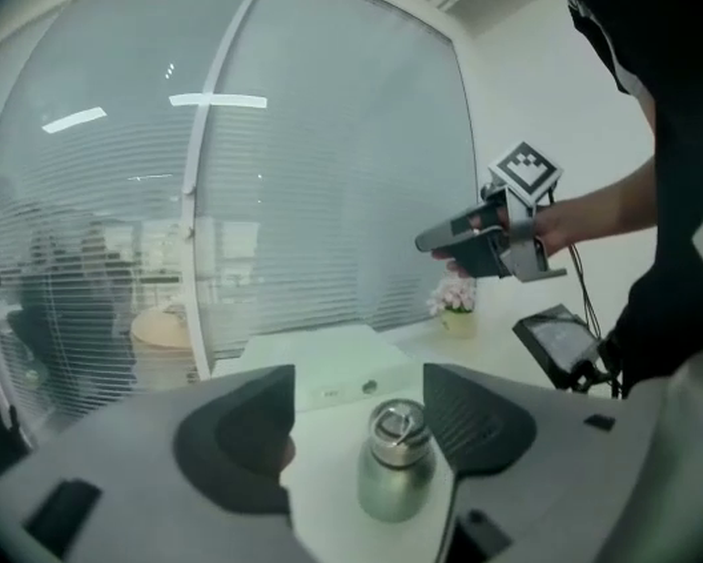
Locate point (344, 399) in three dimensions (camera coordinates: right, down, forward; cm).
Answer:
(-1.4, 21.2, 33.3)

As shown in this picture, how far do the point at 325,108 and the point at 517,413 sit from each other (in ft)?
2.393

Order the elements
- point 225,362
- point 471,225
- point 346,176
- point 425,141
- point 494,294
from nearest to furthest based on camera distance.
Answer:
1. point 471,225
2. point 225,362
3. point 346,176
4. point 425,141
5. point 494,294

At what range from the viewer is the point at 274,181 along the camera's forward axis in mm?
476

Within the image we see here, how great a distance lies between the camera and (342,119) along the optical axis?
0.511 m

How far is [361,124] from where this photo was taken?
1.756ft

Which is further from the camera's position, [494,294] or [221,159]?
[494,294]

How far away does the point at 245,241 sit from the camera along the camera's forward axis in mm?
473

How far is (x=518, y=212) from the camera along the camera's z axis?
0.172 metres

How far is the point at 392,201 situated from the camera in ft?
2.021

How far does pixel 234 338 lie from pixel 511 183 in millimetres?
645

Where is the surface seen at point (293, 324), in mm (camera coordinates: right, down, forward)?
(-162, 120, 549)

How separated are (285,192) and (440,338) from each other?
63.2 cm

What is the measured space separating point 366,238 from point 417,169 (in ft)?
1.099

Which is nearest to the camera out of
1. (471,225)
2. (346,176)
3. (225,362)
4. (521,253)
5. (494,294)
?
(521,253)

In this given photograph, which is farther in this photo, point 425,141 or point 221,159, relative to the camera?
point 425,141

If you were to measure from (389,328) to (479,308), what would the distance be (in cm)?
47.0

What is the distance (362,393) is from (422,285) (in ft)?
1.588

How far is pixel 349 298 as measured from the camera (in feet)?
1.984

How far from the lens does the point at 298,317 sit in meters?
0.552

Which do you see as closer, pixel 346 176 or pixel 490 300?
pixel 346 176

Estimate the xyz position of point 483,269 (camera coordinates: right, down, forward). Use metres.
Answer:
(0.188, -0.015, 0.252)

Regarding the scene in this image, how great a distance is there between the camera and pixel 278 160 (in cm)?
46.8
